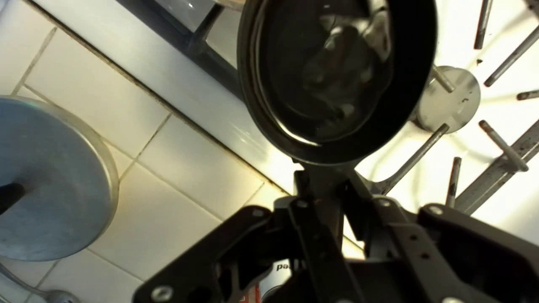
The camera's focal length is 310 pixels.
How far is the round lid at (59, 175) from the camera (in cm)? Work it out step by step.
True size ≈ 14.4 cm
Opposite edges: (59, 107), (59, 259)
Apparent size = 259 - 107 = 152 px
Depth = focal length * true size / apparent size = 310 * 14.4 / 152 = 29.4 cm
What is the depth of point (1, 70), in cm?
25.9
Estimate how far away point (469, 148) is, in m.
0.34
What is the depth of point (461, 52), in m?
0.31
